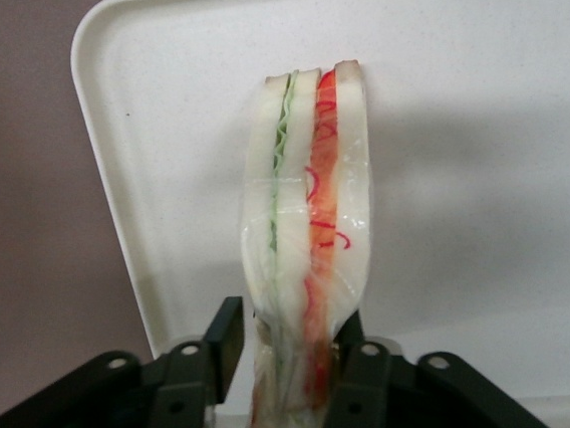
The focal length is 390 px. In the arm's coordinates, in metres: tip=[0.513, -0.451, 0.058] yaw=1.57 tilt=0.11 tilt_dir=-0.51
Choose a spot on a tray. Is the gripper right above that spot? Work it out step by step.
Tray: at (497, 53)
Spot straight below the gripper: (291, 316)
Error right in the image: about 0.094 m
Error up in the image: about 0.108 m
Image right, in the arm's axes = (cos(yaw), sin(yaw)) = (cos(1.57), sin(1.57)) = (0.001, 1.000)
Image up, in the arm's axes = (-sin(yaw), cos(yaw)) = (-1.000, 0.001)
Move = error right * image right + error up * image up = 0.094 * (0.001, 1.000) + 0.108 * (-1.000, 0.001) = (-0.108, 0.094) m
New position = tip + move = (0.513, -0.451) + (-0.108, 0.094) = (0.405, -0.357) m
Distance to move = sqrt((-0.108)^2 + 0.094^2) = 0.143 m
Lined up (within 0.02 m)? 0.143 >= 0.02, so no
